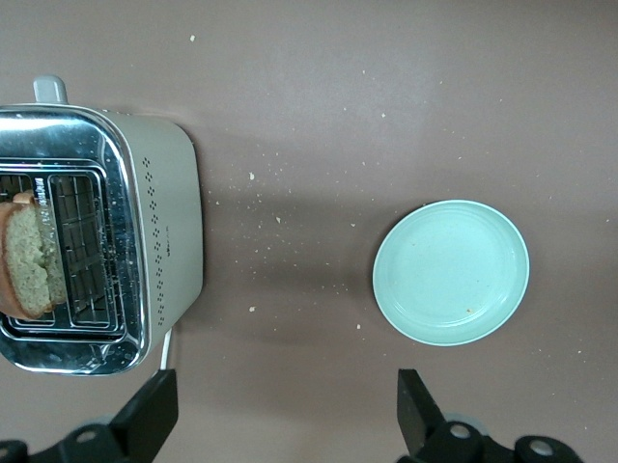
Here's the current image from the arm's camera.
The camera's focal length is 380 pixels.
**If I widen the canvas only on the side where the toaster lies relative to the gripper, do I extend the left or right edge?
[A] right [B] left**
[B]

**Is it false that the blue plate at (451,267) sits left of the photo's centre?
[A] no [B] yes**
[B]

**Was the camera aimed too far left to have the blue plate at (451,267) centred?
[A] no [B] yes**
[B]

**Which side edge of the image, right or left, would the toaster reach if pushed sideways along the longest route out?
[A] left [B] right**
[B]

